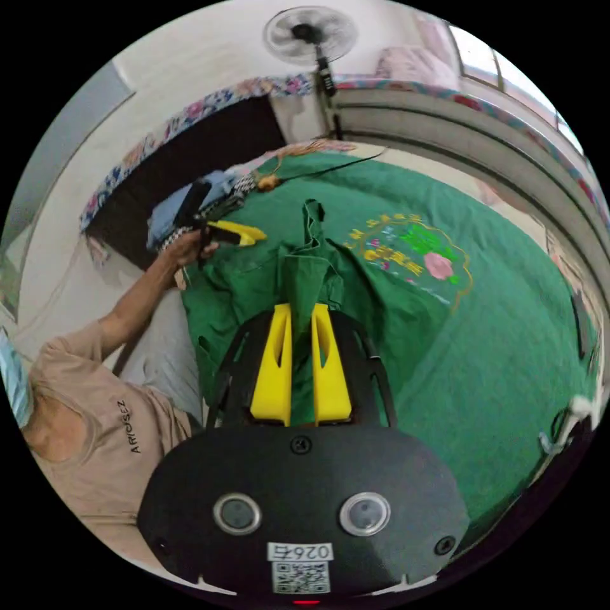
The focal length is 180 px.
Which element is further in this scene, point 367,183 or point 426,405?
point 367,183

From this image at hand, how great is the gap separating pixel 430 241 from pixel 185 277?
2.431ft

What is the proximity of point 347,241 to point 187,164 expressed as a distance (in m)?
1.114

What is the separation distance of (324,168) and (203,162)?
79.7 cm

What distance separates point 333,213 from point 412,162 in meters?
0.472

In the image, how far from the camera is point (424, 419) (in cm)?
21.2

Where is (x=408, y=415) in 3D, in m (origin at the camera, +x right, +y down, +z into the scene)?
(0.163, 0.172, 0.223)

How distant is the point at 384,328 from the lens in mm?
291

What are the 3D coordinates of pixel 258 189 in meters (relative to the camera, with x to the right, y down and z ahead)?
(-0.211, -0.520, 0.672)

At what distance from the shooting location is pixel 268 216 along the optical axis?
0.548 metres

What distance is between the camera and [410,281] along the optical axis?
319 mm

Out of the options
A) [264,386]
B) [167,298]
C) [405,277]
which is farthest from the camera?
[167,298]

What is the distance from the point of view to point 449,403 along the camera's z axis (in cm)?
20.8

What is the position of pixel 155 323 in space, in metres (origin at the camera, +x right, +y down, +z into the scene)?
(-0.456, 0.049, 0.423)

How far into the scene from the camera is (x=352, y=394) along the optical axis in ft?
0.215

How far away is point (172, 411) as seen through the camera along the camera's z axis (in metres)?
0.341

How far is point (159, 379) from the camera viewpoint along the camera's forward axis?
388mm

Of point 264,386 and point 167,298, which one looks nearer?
point 264,386

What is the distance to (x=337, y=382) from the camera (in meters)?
0.070

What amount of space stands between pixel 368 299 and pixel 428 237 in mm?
233

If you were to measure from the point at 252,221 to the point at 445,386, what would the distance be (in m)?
0.689

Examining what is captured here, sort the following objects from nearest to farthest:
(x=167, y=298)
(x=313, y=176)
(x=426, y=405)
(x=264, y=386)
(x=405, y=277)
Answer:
(x=264, y=386)
(x=426, y=405)
(x=405, y=277)
(x=167, y=298)
(x=313, y=176)
